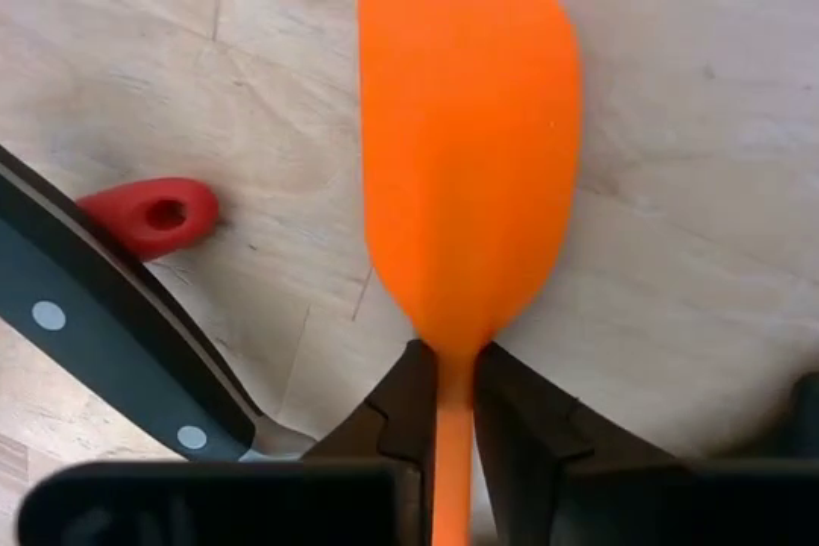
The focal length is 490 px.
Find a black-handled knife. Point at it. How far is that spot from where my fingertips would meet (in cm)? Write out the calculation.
Where the fingertips would meet: at (450, 358), depth ≈ 10.9 cm
Black-handled knife: at (8, 235), depth ≈ 7.6 cm
Ahead = object depth − fingertip depth = 7.6 − 10.9 = -3.3 cm
Right of the fingertips ≈ -7.3 cm
Down from the fingertips ≈ -2.5 cm
Total distance = √(ahead² + right² + down²) = √((-3.3)² + (-7.3)² + (-2.5)²) = 8.4 cm
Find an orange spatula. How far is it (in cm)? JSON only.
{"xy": [469, 62], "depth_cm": 7.5}
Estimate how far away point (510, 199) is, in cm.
8.1
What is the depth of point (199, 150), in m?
0.087
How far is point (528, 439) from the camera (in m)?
0.066
